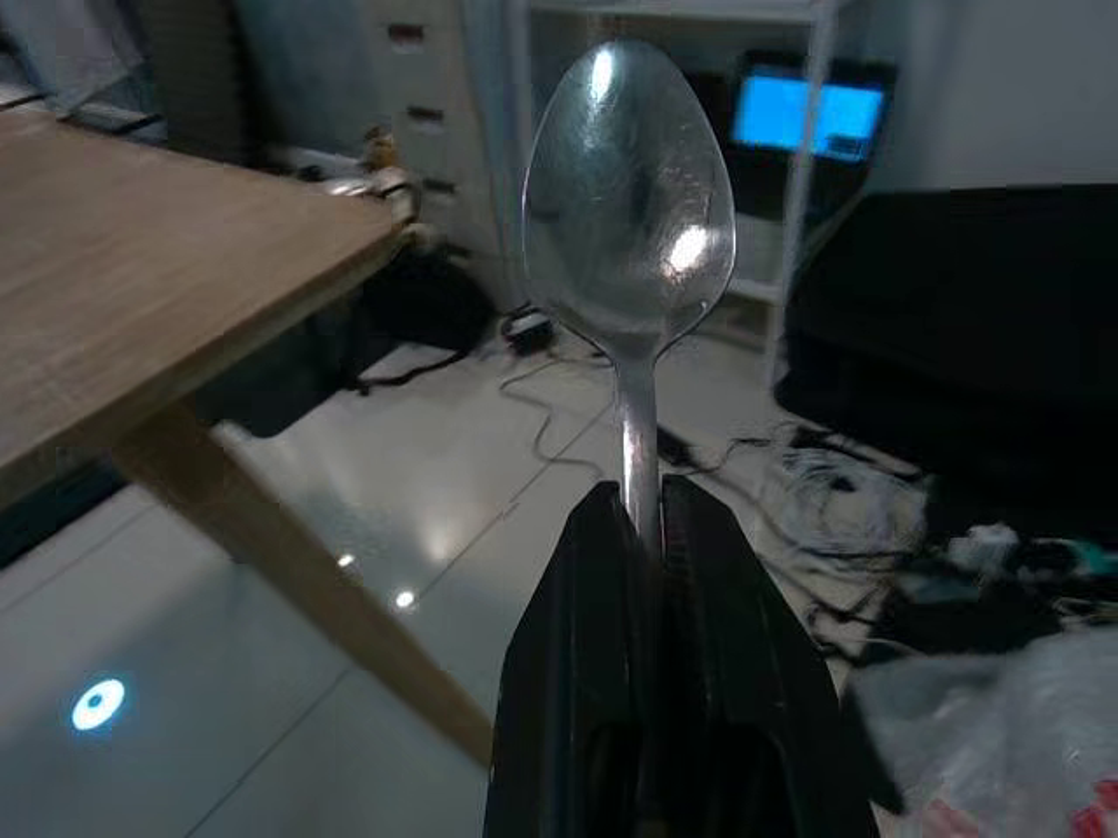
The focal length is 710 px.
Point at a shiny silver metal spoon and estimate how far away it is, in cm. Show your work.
Position in the image: (628, 210)
Edge pixels: (531, 297), (718, 297)
Size in pixels = 718 - 531 = 187 px
Physical size: about 3.3 cm
Distance = focal length * physical size / size in pixels = 710 * 3.3 / 187 = 12.5 cm
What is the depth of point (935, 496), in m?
1.031
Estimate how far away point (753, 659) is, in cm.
6.8
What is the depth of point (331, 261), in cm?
32.0
